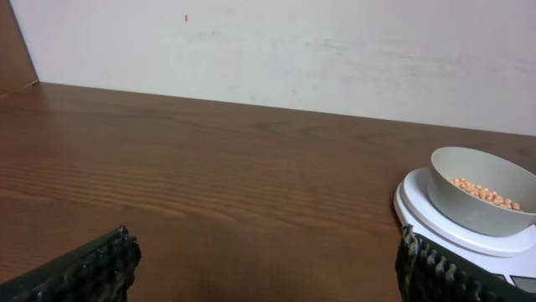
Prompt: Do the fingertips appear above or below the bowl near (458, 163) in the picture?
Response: In the picture, the fingertips are below the bowl near (458, 163).

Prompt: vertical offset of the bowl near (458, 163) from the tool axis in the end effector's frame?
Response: It's 9.3 centimetres down in the gripper's frame.

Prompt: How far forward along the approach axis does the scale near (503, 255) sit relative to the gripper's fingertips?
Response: Around 13.0 centimetres forward.

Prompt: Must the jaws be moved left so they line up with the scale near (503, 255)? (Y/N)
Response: N

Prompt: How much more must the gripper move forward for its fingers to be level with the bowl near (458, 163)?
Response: Roughly 23.3 centimetres.

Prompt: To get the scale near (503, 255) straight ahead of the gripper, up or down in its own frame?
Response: It's down in the gripper's frame.

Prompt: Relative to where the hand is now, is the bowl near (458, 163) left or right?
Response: For the bowl near (458, 163), it's right.

